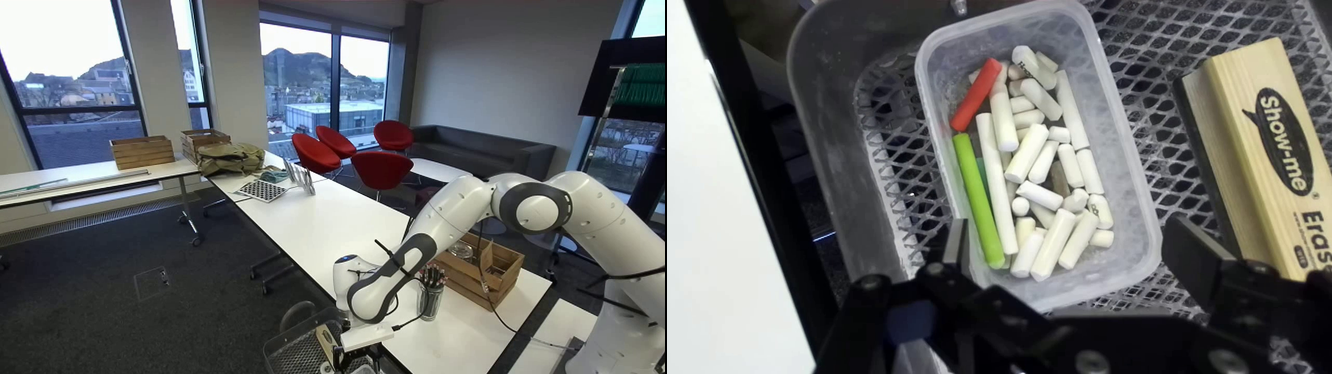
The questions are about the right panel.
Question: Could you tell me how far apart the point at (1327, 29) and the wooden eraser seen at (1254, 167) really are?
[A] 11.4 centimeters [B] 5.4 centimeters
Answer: A

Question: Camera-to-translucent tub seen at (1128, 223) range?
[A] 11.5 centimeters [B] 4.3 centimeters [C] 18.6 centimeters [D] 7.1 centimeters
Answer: C

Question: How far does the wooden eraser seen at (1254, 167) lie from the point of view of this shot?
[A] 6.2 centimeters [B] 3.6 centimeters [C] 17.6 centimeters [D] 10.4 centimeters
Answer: C

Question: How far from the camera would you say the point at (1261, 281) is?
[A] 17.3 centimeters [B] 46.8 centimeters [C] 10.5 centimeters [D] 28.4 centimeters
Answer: C

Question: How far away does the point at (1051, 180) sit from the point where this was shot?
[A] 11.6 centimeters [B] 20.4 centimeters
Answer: B

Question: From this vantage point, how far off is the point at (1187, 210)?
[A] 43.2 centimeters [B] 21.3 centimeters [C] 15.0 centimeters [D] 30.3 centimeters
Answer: B

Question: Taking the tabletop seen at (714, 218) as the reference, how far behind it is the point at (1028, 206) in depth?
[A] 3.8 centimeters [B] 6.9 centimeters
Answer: B

